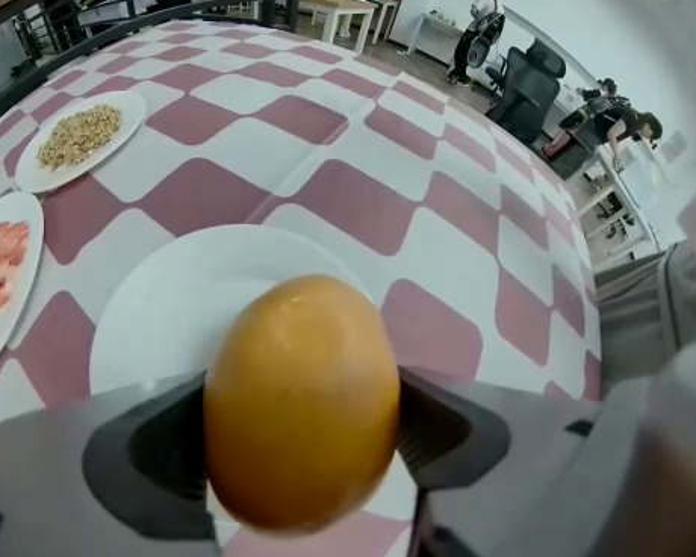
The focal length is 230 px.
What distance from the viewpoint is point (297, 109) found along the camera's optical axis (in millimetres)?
192

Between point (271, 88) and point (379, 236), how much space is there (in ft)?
0.705

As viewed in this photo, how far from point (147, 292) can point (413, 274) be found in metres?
0.166

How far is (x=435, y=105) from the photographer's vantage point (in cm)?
29.4

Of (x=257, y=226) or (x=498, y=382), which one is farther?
(x=498, y=382)

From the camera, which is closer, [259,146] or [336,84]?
[259,146]

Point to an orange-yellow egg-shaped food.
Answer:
(303, 391)

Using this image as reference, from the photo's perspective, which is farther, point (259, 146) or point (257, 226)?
point (259, 146)

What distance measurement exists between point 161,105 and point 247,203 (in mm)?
173

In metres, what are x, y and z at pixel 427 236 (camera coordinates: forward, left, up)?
(0.178, -0.063, 0.032)

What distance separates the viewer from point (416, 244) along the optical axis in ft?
0.562

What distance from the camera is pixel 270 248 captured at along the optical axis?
0.125m

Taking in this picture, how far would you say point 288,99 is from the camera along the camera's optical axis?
0.196 m

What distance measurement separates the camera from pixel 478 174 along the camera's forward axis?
0.245 meters

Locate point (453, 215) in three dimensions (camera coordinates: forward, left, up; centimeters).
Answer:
(19.9, -9.7, 5.5)

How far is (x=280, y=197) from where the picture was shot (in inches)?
5.82

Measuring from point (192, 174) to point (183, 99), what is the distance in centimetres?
12.6

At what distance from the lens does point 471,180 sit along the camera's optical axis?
9.21 inches
